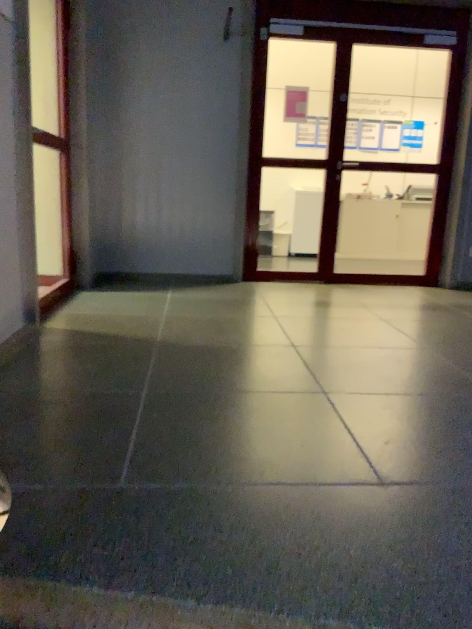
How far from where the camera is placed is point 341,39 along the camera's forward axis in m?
4.45

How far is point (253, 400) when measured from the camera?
2.03 metres

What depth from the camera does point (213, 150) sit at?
14.7 ft

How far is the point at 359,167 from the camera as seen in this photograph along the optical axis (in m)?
4.71

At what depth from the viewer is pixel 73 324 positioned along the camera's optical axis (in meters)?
3.04

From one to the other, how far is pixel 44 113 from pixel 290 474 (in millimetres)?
3485

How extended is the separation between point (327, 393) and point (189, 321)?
51.1 inches

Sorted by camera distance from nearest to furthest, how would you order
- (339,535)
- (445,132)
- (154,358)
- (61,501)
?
1. (339,535)
2. (61,501)
3. (154,358)
4. (445,132)

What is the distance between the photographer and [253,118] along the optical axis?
439cm

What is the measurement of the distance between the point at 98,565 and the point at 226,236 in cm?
374

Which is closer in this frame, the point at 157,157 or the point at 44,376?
the point at 44,376

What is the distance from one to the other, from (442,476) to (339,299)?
2.66 metres

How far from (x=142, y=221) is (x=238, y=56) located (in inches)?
61.9

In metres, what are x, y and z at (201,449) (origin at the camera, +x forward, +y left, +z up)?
(1.62, 0.10, -0.44)

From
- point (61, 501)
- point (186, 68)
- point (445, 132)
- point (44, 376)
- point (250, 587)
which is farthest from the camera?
point (445, 132)

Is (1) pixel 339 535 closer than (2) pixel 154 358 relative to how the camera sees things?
Yes

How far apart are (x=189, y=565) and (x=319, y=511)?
373mm

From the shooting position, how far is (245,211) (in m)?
4.57

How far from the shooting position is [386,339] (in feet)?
9.77

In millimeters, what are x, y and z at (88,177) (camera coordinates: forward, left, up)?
(4340, 1209, 1078)

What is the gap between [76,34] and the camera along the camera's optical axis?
3732 millimetres

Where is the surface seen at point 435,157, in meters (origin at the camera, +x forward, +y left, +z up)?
(4.82, -1.83, 1.38)

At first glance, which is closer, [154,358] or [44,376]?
[44,376]
